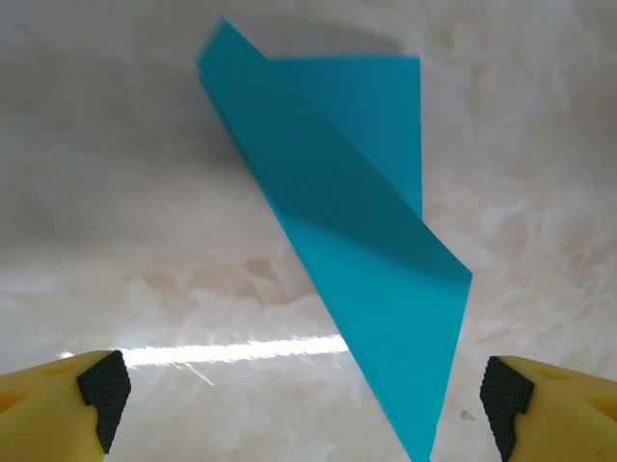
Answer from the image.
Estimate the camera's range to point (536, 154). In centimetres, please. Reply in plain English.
Maybe 17.5cm.
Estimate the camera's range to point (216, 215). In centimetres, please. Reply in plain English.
Maybe 13.8cm.
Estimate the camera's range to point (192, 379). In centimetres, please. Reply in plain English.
Maybe 15.0cm.
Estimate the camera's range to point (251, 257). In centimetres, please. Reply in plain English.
Maybe 14.6cm.
